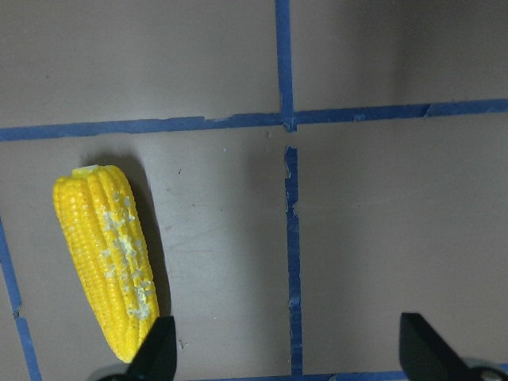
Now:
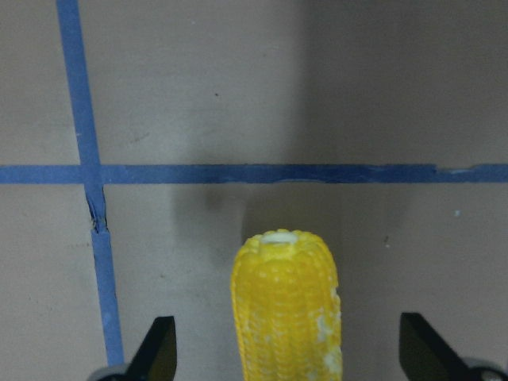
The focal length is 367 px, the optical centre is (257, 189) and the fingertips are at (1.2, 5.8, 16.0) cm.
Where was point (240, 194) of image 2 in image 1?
[73, 145]
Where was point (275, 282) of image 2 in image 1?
[71, 191]
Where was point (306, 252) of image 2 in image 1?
[96, 172]
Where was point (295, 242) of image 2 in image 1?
[93, 169]
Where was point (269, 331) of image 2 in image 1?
[72, 223]
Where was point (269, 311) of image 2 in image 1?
[70, 210]
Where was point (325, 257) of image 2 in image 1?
[112, 176]
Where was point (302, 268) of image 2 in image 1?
[90, 181]
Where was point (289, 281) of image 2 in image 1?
[80, 189]
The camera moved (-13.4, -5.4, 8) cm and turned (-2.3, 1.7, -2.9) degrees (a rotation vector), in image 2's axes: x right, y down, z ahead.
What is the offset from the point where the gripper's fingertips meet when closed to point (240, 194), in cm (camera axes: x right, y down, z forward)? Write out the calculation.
Same point in image 1: (73, 145)
Lens distortion: small
Corrected for the turn = (73, 145) rotated by (2.3, -1.7, 2.9) degrees = (61, 119)
Parallax in x = 61 - 240 = -179 px
Pixels from centre = 61 - 257 = -196 px
Depth = (focal length × move right - pixels from centre × move ahead) / parallax = (367 × (-13.4) - (-196) × 8) / (-179) = (-4917.8 - (-1568)) / (-179) = -3349.8 / (-179) = 18.7 cm
Right of the camera = (x - centre x) × depth / focal length = (240 - 257) × 18.7 / 367 = -0.9 cm
Down from the camera = (y - centre y) × depth / focal length = (194 - 189) × 18.7 / 367 = 0.3 cm
From the fingertips = (right, down, depth) - fingertips = (-0.9, 0.3, 18.7) - (1.2, 5.8, 16.0) = (-2.1, -5.5, 2.7) cm
Would closing now pinch that exact spot? no
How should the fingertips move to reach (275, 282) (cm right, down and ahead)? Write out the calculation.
Same point in image 1: (71, 191)
Lens distortion: small
Corrected for the turn = (71, 191) rotated by (2.3, -1.7, 2.9) degrees = (57, 166)
Parallax in x = 57 - 275 = -218 px
Pixels from centre = 57 - 257 = -200 px
Depth = (focal length × move right - pixels from centre × move ahead) / parallax = (367 × (-13.4) - (-200) × 8) / (-218) = (-4917.8 - (-1600)) / (-218) = -3317.8 / (-218) = 15.2 cm
Right of the camera = (x - centre x) × depth / focal length = (275 - 257) × 15.2 / 367 = 0.7 cm
Down from the camera = (y - centre y) × depth / focal length = (282 - 189) × 15.2 / 367 = 3.9 cm
From the fingertips = (right, down, depth) - fingertips = (0.7, 3.9, 15.2) - (1.2, 5.8, 16.0) = (-0.5, -1.9, -0.8) cm
Would closing now pinch that exact spot? no
